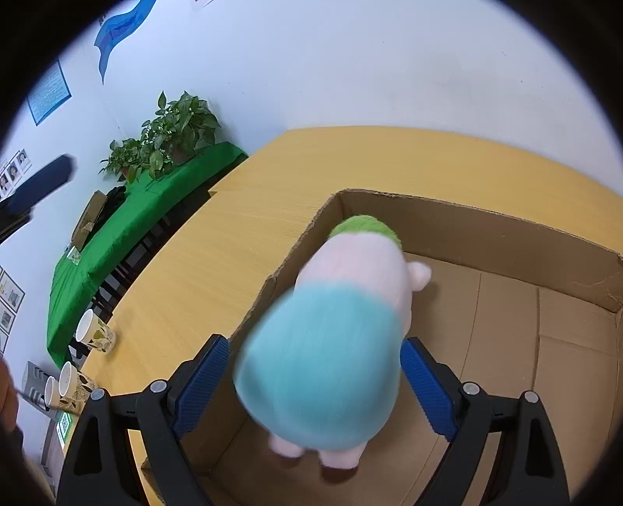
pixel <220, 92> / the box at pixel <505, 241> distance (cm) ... 113.9
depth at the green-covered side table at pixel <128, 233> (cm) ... 73.4
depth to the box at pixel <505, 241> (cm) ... 19.7
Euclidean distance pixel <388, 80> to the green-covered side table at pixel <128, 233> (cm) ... 106.2
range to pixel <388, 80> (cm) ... 51.8
